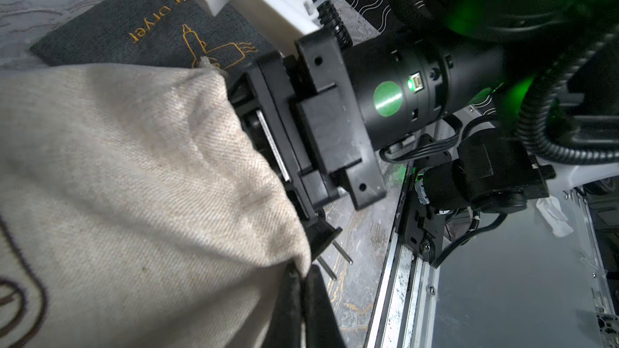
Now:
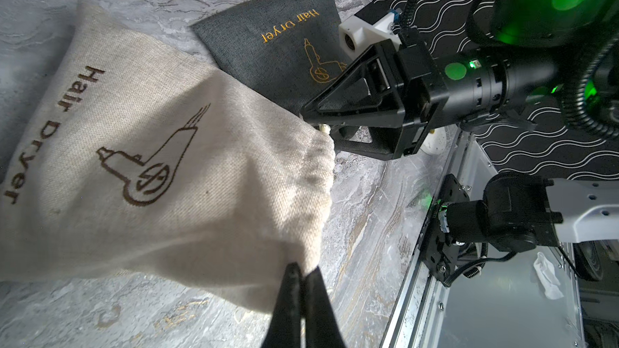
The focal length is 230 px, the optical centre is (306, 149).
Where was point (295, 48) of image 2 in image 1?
[171, 40]
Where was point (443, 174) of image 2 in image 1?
[416, 137]
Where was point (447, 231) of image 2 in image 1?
[427, 203]
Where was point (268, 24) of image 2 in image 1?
[137, 17]
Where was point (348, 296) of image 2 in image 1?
hidden
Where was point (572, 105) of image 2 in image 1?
moved
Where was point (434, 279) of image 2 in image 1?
[420, 260]
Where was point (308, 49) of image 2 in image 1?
[189, 37]
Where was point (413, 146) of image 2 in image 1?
moved
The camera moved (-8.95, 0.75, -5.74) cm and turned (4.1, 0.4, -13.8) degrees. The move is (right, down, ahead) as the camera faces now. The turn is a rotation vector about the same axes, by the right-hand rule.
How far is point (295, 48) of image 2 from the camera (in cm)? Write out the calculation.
Match in image 1: (171, 40)
Lens distortion: small, but non-square pixels can throw off triangulation
Depth by eye ≈ 27.9 cm
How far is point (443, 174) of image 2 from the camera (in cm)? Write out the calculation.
Match in image 1: (416, 137)
Lens distortion: small
Corrected for the turn = (416, 137) rotated by (-4.1, -0.4, 13.8) degrees = (412, 180)
Disparity in x = 412 - 443 = -31 px
Pixels from centre = 412 - 306 = 106 px
Depth = (focal length · move right - pixels from centre · move ahead) / disparity = (230 · (-8.95) - 106 · (-5.74)) / (-31) = (-2058.5 - (-608.44)) / (-31) = -1450.06 / (-31) = 46.8 cm
